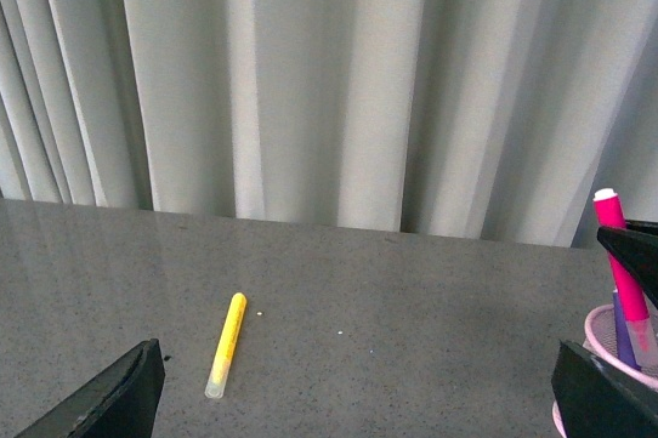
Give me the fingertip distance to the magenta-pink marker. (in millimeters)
284 mm.
